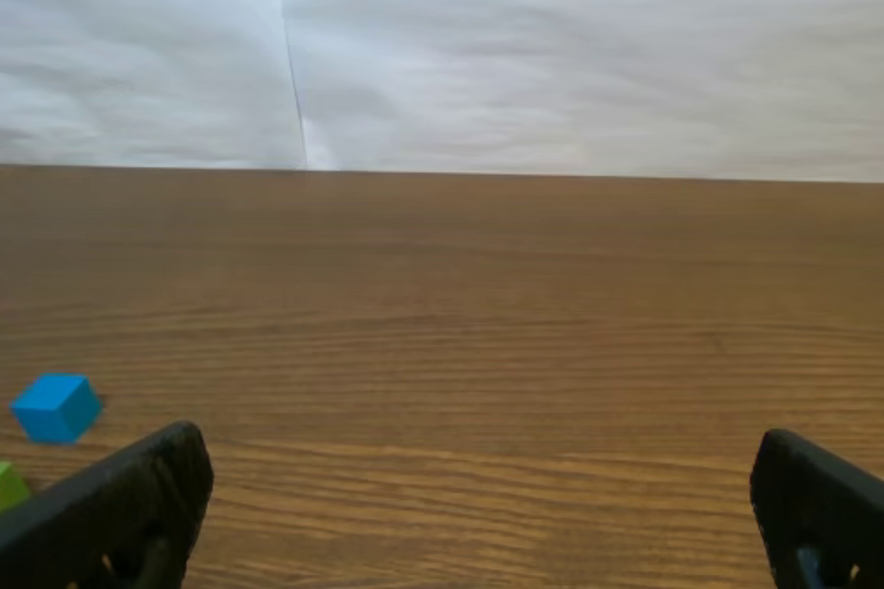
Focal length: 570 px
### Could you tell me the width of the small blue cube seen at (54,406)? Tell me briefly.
4.3 cm, roughly.

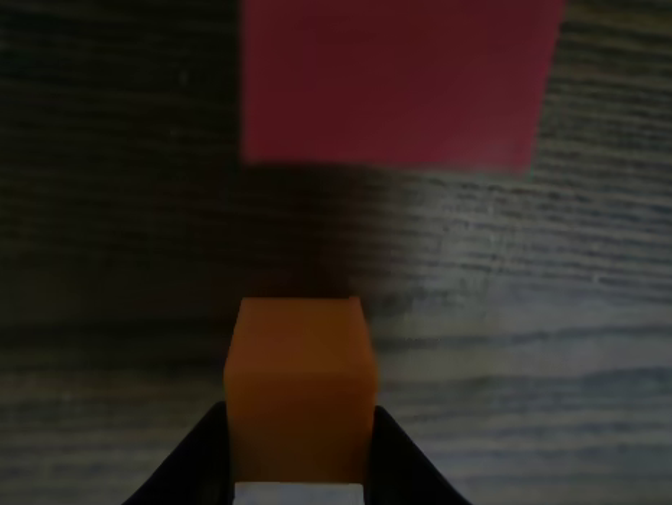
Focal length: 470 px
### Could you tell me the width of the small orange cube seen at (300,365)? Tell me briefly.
2.5 cm, roughly.

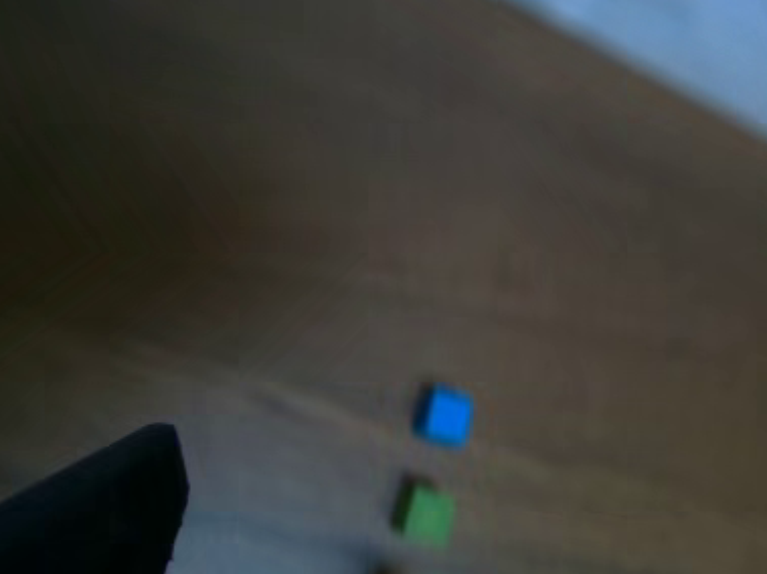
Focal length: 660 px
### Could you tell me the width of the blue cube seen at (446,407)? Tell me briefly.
3.2 cm, roughly.

